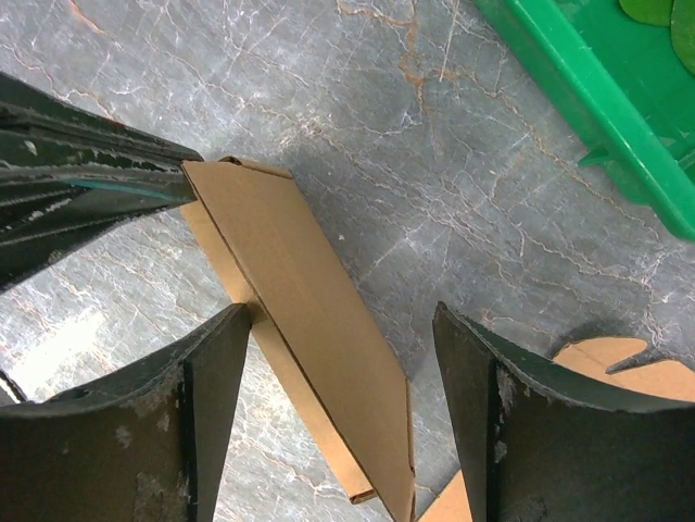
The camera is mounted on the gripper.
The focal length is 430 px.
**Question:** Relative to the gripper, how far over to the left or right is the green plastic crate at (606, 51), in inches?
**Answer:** Right 5.0 inches.

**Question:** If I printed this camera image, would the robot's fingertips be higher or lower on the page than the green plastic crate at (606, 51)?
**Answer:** Lower.

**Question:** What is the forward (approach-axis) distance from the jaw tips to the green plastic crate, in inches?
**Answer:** About 4.7 inches.

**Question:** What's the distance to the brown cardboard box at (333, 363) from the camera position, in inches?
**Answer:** About 6.2 inches.

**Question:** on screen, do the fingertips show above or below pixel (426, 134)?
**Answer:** Below.

